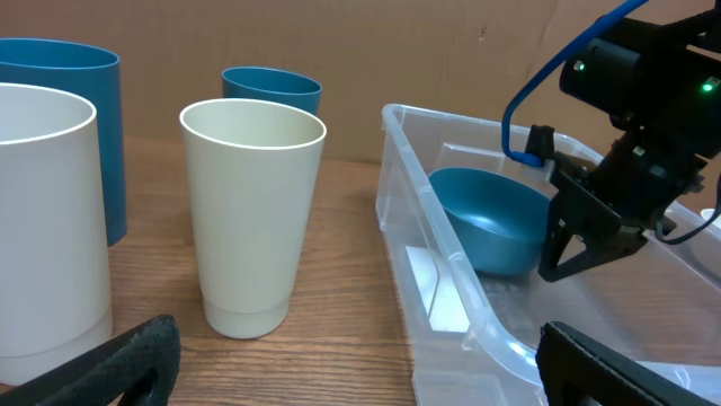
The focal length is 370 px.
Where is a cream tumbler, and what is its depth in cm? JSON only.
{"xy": [261, 203], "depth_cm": 21.7}
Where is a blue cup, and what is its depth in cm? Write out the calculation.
Location: (299, 96)
Endpoints: (223, 78), (320, 96)
Apparent size = sqrt((320 - 223)^2 + (96 - 78)^2) = 99 px
Real size: about 8.7 cm
Depth = focal length * real size / apparent size = 370 * 8.7 / 99 = 32.5 cm
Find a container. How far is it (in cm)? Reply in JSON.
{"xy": [642, 302], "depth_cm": 35.9}
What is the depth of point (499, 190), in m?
0.469
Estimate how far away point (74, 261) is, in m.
0.199
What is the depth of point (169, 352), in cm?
9.0
